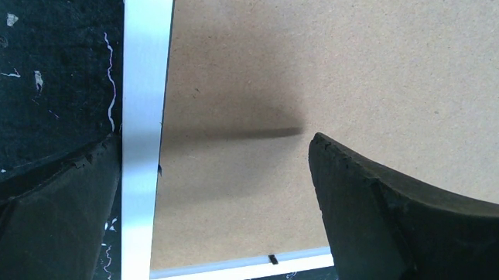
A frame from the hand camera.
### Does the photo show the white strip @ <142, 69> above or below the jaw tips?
Above

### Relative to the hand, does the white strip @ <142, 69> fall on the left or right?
Left

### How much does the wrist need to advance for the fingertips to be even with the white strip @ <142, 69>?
0.2 in

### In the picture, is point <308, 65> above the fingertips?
Yes

